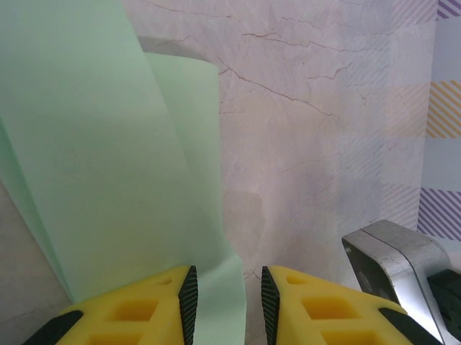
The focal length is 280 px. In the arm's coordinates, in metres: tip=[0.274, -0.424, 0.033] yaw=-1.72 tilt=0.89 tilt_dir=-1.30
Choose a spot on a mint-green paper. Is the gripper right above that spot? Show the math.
Mint-green paper: pixel (119, 206)
Going straight down, the gripper lands at: (201, 268)
Gap right in the image ≈ -0.029 m
Gap up in the image ≈ 0.028 m
Image right, in the arm's axes = (cos(yaw), sin(yaw)) = (cos(-1.72), sin(-1.72)) = (-0.149, -0.989)
Image up, in the arm's axes = (-sin(yaw), cos(yaw)) = (0.989, -0.149)
Move = gap right × image right + gap up × image up = -0.029 × (-0.149, -0.989) + 0.028 × (0.989, -0.149) = (0.032, 0.025) m
Goal = tip + move = (0.274, -0.424) + (0.032, 0.025) = (0.306, -0.399) m
Length of the move = √(0.032² + 0.025²) = 0.041 m
Lined up (within 0.02 m)? 0.041 ≥ 0.02, so no
